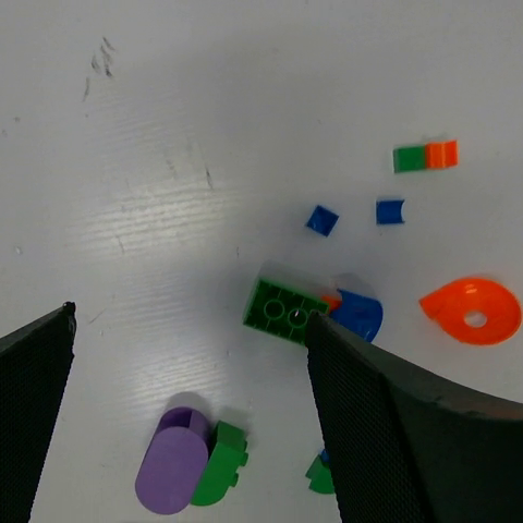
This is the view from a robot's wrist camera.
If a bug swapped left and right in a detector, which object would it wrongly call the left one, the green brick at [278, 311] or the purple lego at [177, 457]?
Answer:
The green brick
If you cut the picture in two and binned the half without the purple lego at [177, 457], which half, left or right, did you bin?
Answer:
Right
